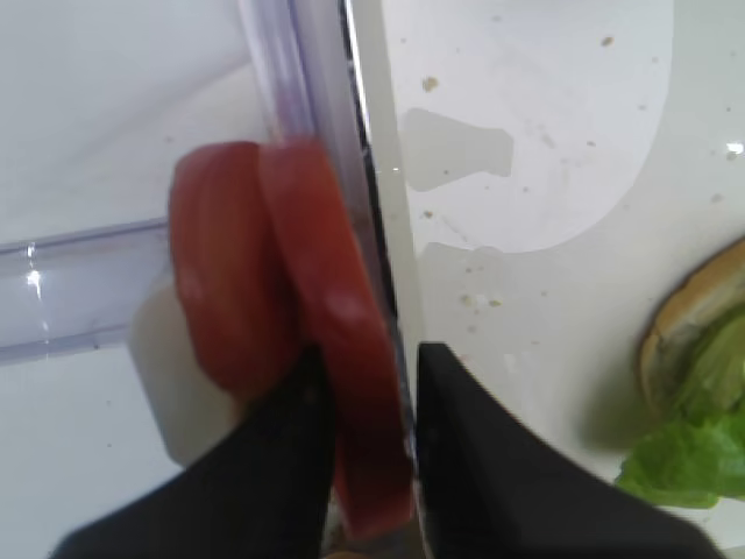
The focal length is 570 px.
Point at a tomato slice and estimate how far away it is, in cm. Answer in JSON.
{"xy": [236, 291], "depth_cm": 9.5}
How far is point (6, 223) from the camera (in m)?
0.153
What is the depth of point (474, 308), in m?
0.171
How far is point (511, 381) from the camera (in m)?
0.182
